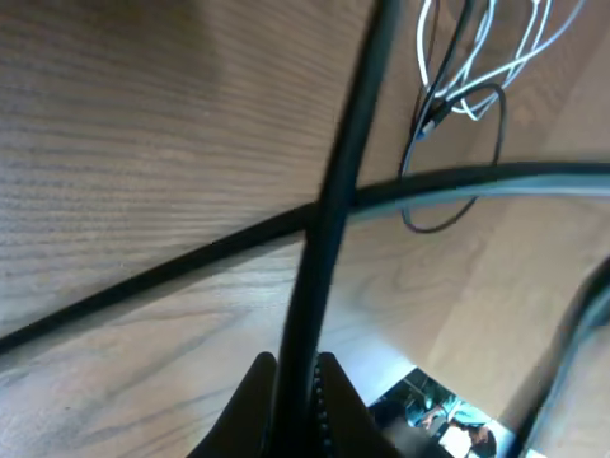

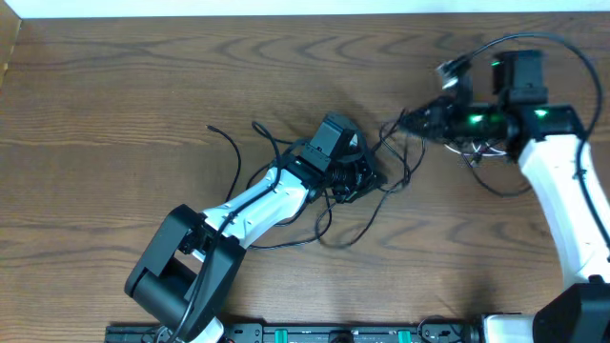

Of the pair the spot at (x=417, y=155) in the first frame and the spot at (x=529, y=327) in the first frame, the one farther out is the spot at (x=529, y=327) in the first frame.
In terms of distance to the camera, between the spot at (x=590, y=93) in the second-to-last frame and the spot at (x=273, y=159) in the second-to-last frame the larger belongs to the spot at (x=590, y=93) in the second-to-last frame.
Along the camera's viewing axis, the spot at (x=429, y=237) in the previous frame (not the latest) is 439 mm out.
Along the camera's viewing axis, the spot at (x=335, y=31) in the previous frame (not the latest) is 180 mm out.
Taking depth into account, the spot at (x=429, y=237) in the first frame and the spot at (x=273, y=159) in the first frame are 291 mm apart.
